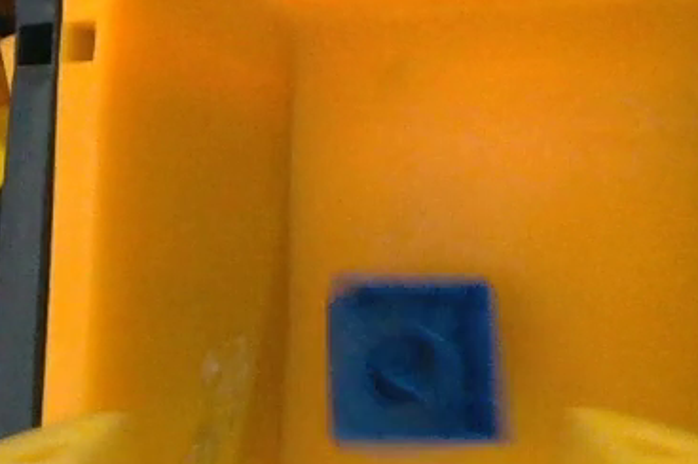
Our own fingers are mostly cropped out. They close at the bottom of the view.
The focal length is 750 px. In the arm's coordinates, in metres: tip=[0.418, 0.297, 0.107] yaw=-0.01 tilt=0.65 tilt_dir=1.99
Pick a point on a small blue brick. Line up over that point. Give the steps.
Small blue brick: at (414, 362)
Where the gripper would land: (438, 377)
Gap right in the picture ≈ -0.005 m
Gap up in the picture ≈ 0.003 m
Picture right, in the arm's axes = (cos(yaw), sin(yaw)) = (cos(-0.01), sin(-0.01)) = (1.000, -0.010)
Picture up, in the arm's axes = (-sin(yaw), cos(yaw)) = (0.010, 1.000)
Move = gap right · picture right + gap up · picture up = -0.005 · (1.000, -0.010) + 0.003 · (0.010, 1.000) = (-0.005, 0.003) m
Target = tip + move = (0.418, 0.297) + (-0.005, 0.003) = (0.413, 0.300) m
Distance to move = √((-0.005)² + 0.003²) = 0.006 m
Lined up already (within 0.02 m)? 0.006 < 0.02, so yes
